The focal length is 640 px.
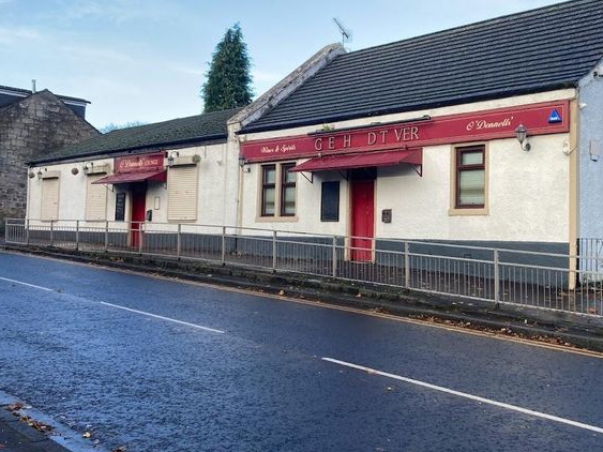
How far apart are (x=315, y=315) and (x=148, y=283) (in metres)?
6.10

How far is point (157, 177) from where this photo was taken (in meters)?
26.5

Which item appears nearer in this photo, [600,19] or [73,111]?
[600,19]

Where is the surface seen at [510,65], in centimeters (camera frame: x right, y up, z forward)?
(585, 449, 1730)

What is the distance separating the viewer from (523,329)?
1044 centimetres

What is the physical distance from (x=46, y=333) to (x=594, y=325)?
8586 mm

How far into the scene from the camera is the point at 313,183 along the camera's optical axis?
20.9 meters

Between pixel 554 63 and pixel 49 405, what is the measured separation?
48.1 feet

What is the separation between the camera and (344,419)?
19.1 ft

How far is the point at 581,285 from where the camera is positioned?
13353mm

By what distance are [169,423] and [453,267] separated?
1033 centimetres

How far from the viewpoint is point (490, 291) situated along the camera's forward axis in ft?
43.9

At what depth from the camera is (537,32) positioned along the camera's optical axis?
1842cm

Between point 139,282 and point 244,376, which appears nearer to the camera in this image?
point 244,376

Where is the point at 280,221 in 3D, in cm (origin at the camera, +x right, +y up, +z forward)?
(-71, 17, 2176)

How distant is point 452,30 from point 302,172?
7.29m

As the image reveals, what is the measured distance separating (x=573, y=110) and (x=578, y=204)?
2.23m

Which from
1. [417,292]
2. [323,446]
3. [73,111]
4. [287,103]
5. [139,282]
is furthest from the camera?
[73,111]

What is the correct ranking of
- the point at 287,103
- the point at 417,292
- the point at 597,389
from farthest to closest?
the point at 287,103 → the point at 417,292 → the point at 597,389

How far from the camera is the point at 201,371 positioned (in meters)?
7.56

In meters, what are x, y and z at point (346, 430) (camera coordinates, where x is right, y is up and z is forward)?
(0.39, -1.76, 5.54)

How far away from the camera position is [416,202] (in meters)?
18.1
